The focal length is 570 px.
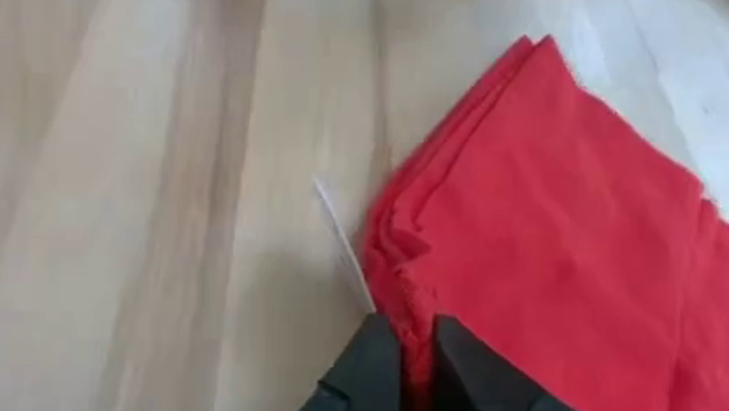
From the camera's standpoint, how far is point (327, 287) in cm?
14.8

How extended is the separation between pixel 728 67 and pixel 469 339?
0.42 meters

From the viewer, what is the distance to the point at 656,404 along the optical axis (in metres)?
0.17

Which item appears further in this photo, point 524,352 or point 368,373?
point 524,352

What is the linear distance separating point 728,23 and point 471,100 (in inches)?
14.73

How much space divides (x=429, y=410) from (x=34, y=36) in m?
0.14

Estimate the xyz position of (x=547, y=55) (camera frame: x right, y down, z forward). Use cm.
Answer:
(8.3, -6.8, 26.2)

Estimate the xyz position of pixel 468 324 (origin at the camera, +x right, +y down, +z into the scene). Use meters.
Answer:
(0.029, 0.033, 0.156)

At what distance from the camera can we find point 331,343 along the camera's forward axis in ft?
0.46

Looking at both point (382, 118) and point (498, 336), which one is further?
point (382, 118)

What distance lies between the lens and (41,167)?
0.422 ft

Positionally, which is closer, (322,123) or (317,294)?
(317,294)

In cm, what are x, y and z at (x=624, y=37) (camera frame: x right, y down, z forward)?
(15.6, -10.0, 34.5)

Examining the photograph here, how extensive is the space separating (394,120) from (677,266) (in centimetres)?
12.4

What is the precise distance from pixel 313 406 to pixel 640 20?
388 mm

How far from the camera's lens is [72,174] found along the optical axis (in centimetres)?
13.1

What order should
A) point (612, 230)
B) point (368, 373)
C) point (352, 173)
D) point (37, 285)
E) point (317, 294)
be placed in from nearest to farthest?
point (368, 373), point (37, 285), point (317, 294), point (352, 173), point (612, 230)

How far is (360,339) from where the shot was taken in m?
0.09

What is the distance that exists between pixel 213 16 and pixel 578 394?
16.0 cm

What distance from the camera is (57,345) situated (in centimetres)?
11.0

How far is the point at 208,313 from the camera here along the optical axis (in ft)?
0.42

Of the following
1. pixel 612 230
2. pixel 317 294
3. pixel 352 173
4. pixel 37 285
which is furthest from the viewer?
pixel 612 230

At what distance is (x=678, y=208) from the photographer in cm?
24.1
